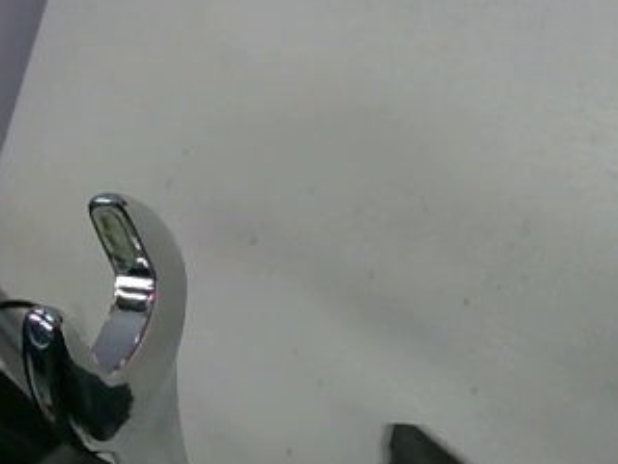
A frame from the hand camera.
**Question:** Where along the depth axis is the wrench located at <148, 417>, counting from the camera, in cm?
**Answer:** roughly 11.9 centimeters

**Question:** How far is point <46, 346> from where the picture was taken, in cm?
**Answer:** roughly 10.1 centimeters

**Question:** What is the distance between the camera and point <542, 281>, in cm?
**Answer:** roughly 31.1 centimeters

